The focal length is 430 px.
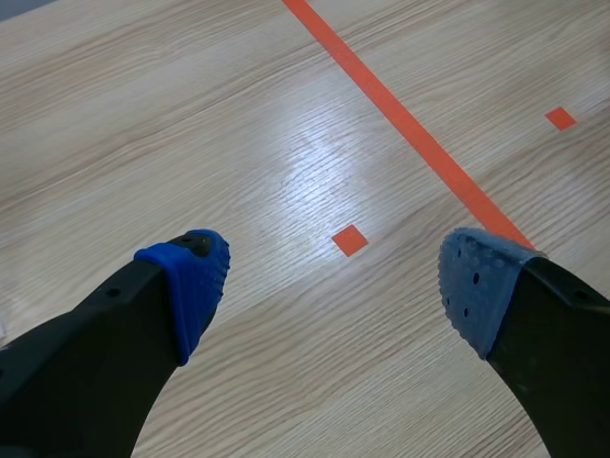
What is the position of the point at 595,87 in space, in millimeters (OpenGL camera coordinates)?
(247, 121, -367)

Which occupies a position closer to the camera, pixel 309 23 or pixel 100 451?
pixel 100 451

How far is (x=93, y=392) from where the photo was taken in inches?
3.06

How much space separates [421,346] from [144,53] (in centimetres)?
34.9

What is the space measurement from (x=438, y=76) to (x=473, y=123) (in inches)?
2.19

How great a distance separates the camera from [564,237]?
0.313 m

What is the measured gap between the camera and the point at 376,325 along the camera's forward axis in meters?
0.291

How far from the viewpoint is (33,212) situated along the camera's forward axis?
0.332 metres

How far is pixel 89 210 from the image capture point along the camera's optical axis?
0.331m

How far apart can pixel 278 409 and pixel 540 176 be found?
0.852 feet

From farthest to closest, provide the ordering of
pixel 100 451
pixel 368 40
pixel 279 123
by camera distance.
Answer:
pixel 368 40 → pixel 279 123 → pixel 100 451

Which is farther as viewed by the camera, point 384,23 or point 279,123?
point 384,23

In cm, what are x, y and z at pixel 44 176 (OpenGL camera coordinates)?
(-21.1, 4.3, -34.5)

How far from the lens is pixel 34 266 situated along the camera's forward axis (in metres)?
0.313

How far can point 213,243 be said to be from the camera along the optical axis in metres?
0.120

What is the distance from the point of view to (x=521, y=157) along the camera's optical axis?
34.1 centimetres

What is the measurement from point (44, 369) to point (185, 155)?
0.300m

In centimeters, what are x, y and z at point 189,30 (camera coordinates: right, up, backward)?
(-11.0, 18.9, -40.7)

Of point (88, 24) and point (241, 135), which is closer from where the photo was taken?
point (241, 135)

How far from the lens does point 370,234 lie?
1.042ft

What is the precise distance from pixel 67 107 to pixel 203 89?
121mm

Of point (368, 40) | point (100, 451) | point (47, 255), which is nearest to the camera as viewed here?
point (100, 451)

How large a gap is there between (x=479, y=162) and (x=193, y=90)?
248 millimetres
